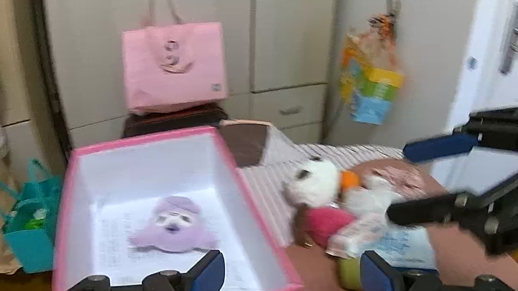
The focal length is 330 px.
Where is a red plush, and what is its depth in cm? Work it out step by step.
Position in the image: (323, 221)
Edges: (310, 235), (338, 208)
Size in the image = sqrt((338 - 310)^2 + (235 - 208)^2) = 39 px
Real size ≈ 5.3 cm
Depth = focal length * real size / size in the image = 330 * 5.3 / 39 = 44.8 cm
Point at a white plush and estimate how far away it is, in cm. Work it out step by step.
Position in the image: (315, 183)
Edges: (310, 207), (315, 158)
Size in the image = sqrt((315 - 310)^2 + (207 - 158)^2) = 49 px
Real size ≈ 6.9 cm
Depth = focal length * real size / size in the image = 330 * 6.9 / 49 = 46.5 cm
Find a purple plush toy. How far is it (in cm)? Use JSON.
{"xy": [176, 227], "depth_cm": 38.4}
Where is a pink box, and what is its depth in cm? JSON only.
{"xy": [114, 183], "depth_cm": 42.6}
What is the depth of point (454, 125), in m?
0.827
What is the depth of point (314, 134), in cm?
150.6
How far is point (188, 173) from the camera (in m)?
0.470
